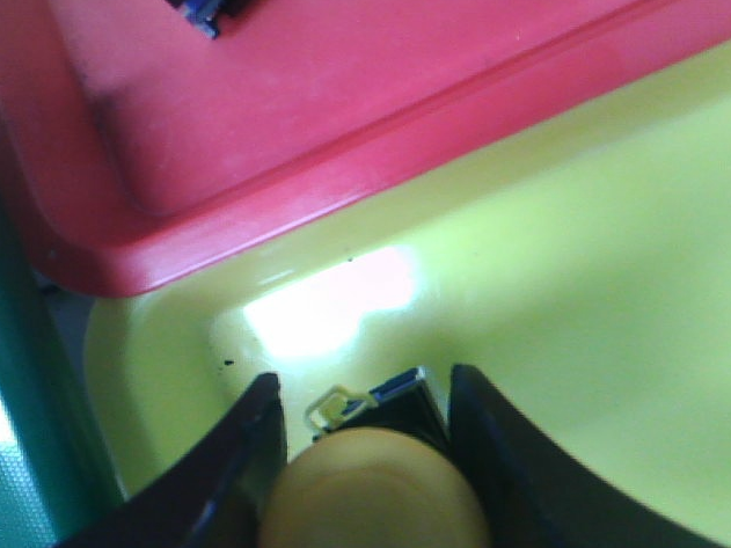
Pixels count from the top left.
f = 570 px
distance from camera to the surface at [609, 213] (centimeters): 16.0
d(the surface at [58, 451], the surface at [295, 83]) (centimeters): 11.5
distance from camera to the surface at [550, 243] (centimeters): 16.1
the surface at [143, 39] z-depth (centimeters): 17.7
